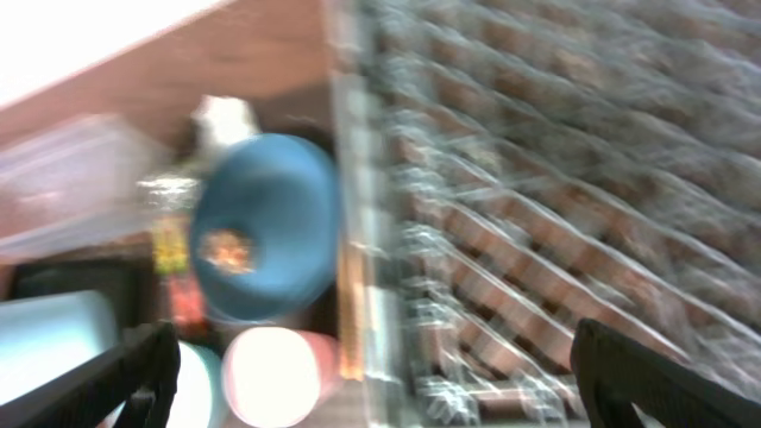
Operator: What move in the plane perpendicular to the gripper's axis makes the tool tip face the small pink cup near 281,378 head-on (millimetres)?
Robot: left 80 millimetres; down 186 millimetres
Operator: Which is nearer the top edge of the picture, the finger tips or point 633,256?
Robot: point 633,256
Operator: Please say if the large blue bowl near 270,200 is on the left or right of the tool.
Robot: left
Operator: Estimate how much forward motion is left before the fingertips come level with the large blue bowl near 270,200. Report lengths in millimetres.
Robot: 349 millimetres
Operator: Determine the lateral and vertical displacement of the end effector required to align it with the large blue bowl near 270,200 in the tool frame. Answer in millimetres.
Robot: left 128 millimetres; down 106 millimetres
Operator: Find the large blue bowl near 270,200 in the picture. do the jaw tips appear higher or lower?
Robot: lower
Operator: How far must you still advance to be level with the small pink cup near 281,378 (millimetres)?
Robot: 159 millimetres
